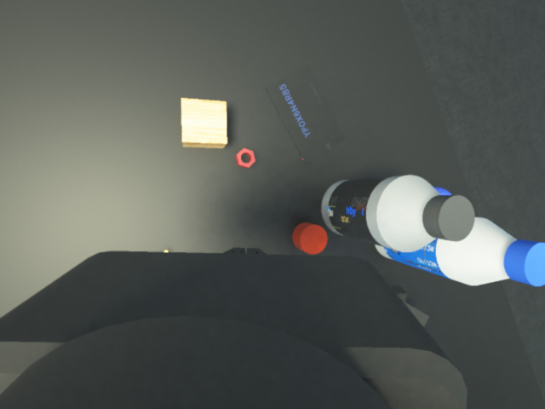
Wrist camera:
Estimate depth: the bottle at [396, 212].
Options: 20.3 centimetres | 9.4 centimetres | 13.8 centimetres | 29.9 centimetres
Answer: 20.3 centimetres
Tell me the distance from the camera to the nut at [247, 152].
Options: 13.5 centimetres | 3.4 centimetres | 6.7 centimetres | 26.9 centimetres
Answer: 26.9 centimetres
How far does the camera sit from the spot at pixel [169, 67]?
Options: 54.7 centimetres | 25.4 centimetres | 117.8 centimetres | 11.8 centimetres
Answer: 25.4 centimetres
